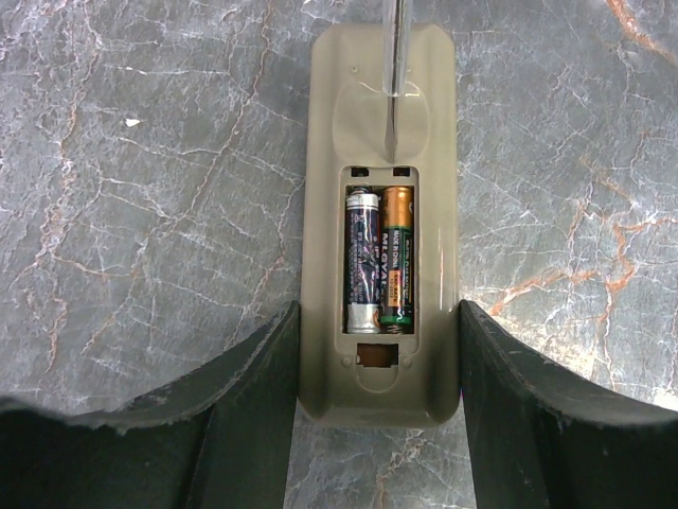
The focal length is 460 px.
### What's the depth of point <121, 393> in this frame? Tell me briefly.
Estimated at 15.1 centimeters.

### I'm checking: point <467, 277> further than 10 centimeters from the camera? Return a boolean.
true

### So how far away from us is point <36, 134> in this picture? Tell me briefly.
About 16.4 centimeters from the camera.

### Tell me the distance from the viewpoint to point <427, 178>. Tell me briefly.
Maybe 13.9 centimeters.

### Say whether point <382, 397> is located less than 20 centimeters from the camera that shot this. Return a boolean.
true

